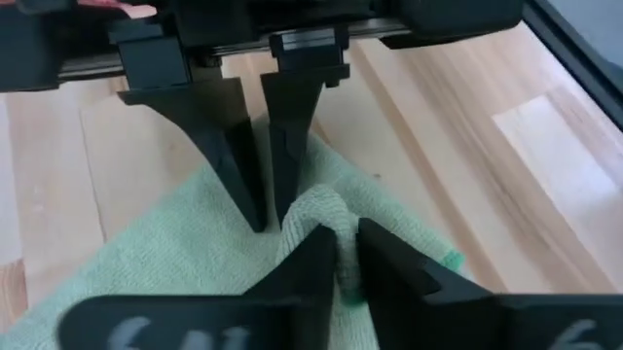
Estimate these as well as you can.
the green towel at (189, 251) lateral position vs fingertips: 7cm left.
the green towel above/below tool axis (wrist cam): 3cm down.
